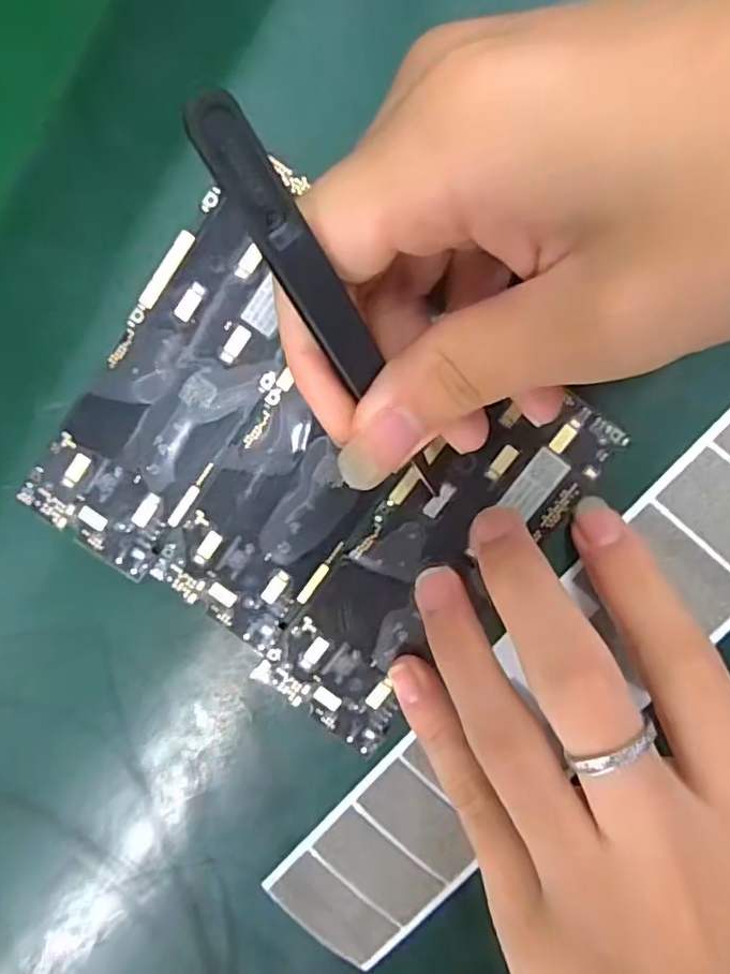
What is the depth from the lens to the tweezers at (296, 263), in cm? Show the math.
Edges: (197, 98), (373, 380)
Real size across the line of sight ≈ 7.5 cm
Size in pixels = √((373 − 197)² + (380 − 98)²) = 332 px
Focal length ≈ 630 px
Distance = focal length × real size / size in pixels = 630 × 7.5 / 332 = 14.2 cm
